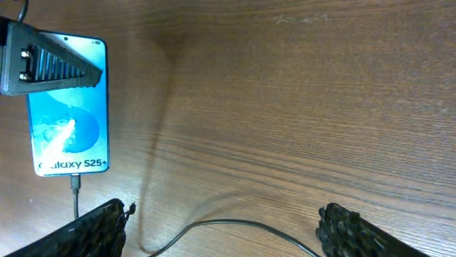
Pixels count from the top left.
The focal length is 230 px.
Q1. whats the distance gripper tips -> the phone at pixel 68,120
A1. roughly 24.5cm

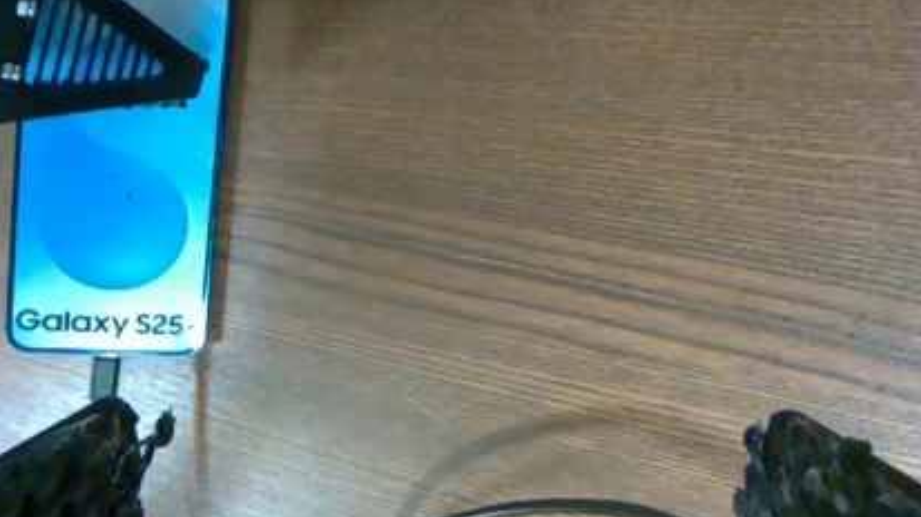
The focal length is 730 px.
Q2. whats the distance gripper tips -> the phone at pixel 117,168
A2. roughly 25.1cm

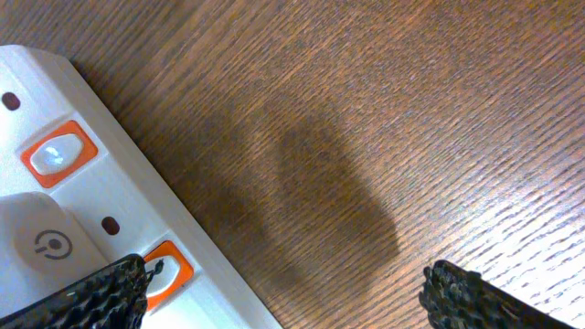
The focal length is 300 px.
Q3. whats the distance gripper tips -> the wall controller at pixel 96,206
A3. roughly 7.0cm

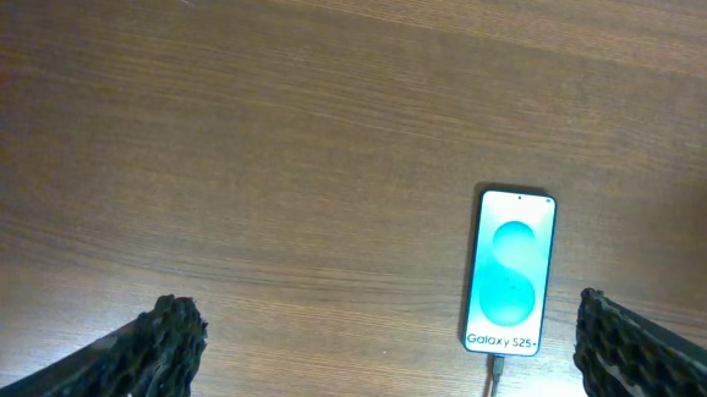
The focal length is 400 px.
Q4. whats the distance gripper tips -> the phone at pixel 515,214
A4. roughly 31.0cm

